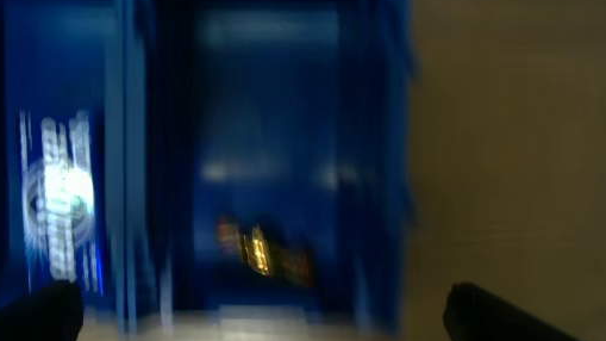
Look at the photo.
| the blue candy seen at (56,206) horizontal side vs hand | left |
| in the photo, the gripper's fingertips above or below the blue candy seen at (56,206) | below |
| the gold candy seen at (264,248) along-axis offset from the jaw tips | 9.5 cm |
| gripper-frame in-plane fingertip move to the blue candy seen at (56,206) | 9.3 cm left, 2.2 cm down |
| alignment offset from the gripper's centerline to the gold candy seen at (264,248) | 0.4 cm left, 7.1 cm down |
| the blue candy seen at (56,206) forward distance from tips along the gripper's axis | 6.3 cm |
